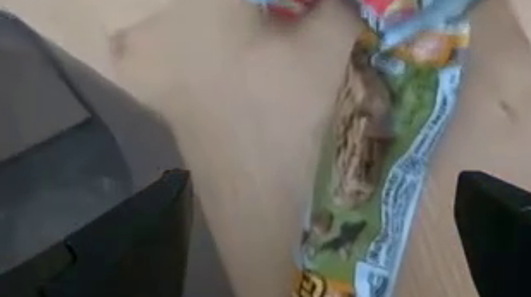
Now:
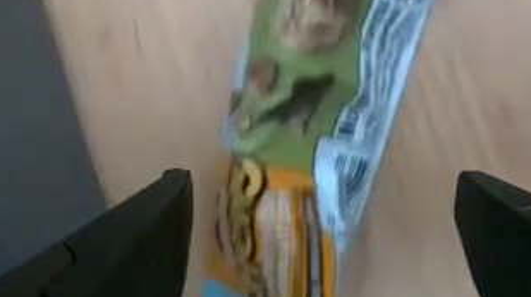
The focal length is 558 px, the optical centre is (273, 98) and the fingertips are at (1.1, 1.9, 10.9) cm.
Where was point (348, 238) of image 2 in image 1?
out of view
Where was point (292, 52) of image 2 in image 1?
[340, 207]
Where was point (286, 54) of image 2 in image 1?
[336, 208]
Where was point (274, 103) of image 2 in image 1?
[329, 239]
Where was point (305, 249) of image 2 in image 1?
out of view
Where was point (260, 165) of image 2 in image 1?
[321, 278]
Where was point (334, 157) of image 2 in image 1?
[366, 273]
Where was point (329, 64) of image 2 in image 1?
[362, 214]
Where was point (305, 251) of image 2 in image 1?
out of view
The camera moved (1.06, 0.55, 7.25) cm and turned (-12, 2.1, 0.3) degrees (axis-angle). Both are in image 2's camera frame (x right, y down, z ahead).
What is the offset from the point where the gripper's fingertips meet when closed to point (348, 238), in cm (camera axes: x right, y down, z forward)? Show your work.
In image 1: out of view, so can't triangulate
Depth by eye ~ 12.5 cm
Right of the camera = (x - centre x) * depth / focal length = (348 - 273) * 12.5 / 558 = 1.7 cm
Down from the camera = (y - centre y) * depth / focal length = (238 - 98) * 12.5 / 558 = 3.1 cm
From the fingertips = (right, down, depth) - fingertips = (1.7, 3.1, 12.5) - (1.1, 1.9, 10.9) = (0.6, 1.2, 1.6) cm
Between the fingers? maybe
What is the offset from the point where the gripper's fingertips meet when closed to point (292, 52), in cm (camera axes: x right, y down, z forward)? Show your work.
In image 1: (340, 207)
Lens distortion: small
Corrected for the turn = (340, 207) rotated by (12, -2.1, -0.3) degrees = (318, 88)
Disparity in y = 88 - 52 = 36 px
Pixels from centre = 88 - 98 = -10 px
Depth = (focal length * move down - pixels from centre * move ahead) / disparity = (558 * 0.55 - (-10) * 7.25) / 36 = (306.9 - (-72.5)) / 36 = 379.4 / 36 = 10.5 cm
Right of the camera = (x - centre x) * depth / focal length = (292 - 273) * 10.5 / 558 = 0.4 cm
Down from the camera = (y - centre y) * depth / focal length = (52 - 98) * 10.5 / 558 = -0.9 cm
From the fingertips = (right, down, depth) - fingertips = (0.4, -0.9, 10.5) - (1.1, 1.9, 10.9) = (-0.7, -2.8, -0.4) cm
Between the fingers? no
